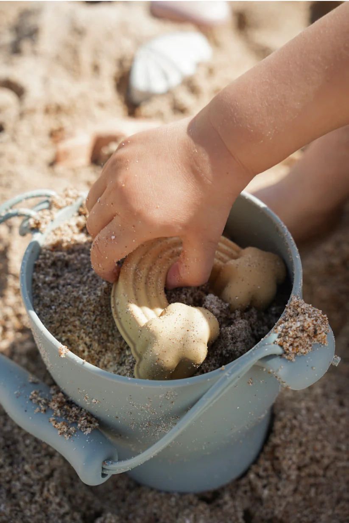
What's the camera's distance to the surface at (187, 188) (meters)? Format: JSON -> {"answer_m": 0.308}
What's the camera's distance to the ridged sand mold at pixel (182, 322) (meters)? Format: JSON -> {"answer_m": 0.305}
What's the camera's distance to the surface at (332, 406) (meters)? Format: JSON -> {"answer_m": 0.420}
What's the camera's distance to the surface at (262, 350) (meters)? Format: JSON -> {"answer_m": 0.278}
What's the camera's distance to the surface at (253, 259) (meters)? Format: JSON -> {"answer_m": 0.345}
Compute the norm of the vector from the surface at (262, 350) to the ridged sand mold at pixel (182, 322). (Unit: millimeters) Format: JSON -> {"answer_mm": 44}
